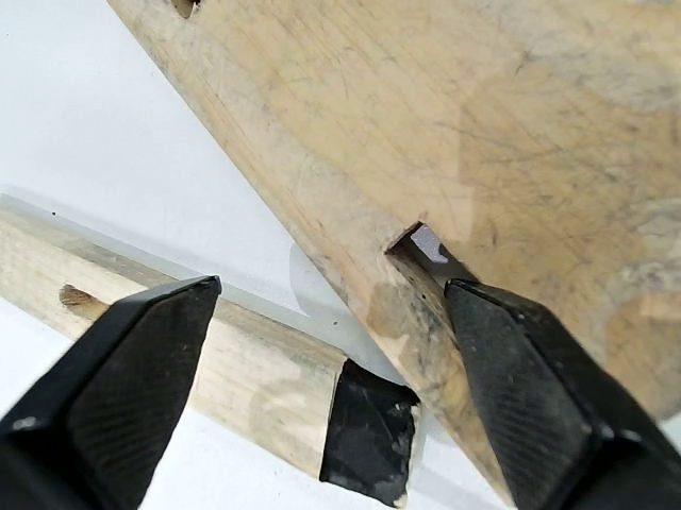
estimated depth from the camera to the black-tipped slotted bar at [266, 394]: 120 millimeters
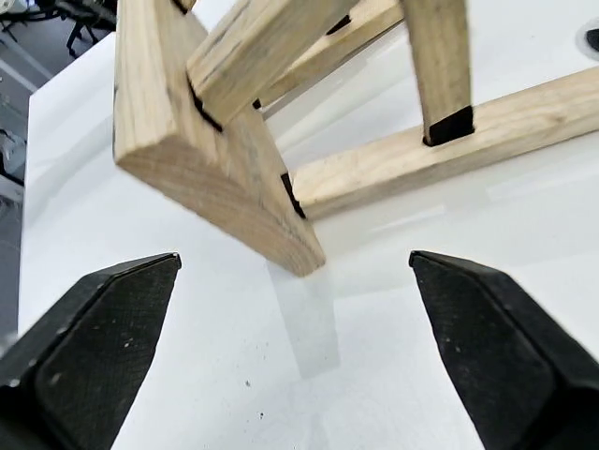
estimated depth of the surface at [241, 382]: 173 millimeters
